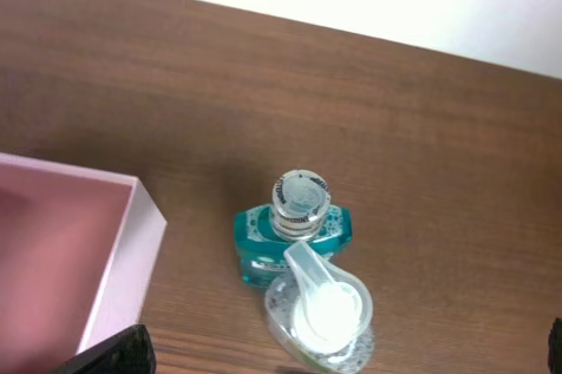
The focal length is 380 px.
**If the soap box at pixel x=63, y=221 were slid straight up to the top edge of the photo, would it still be in the right half?**
no

**If the photo were rotated a quarter turn clockwise, would the soap box at pixel x=63, y=221 end up nearer the top or bottom?**
top

